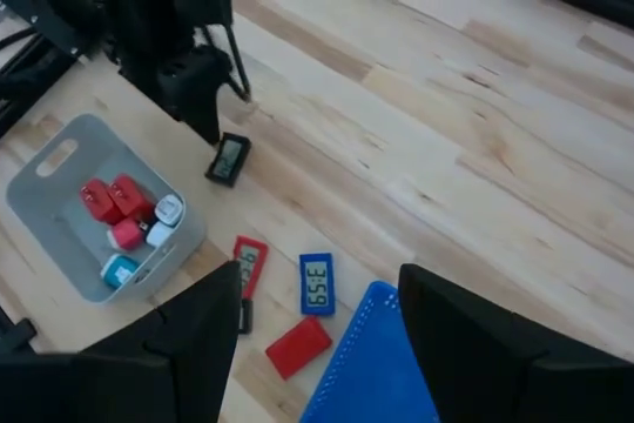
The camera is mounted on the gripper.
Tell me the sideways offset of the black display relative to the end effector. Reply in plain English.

Best guess: 8.2 centimetres left.

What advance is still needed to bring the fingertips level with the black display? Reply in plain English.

About 36.4 centimetres, forward only.

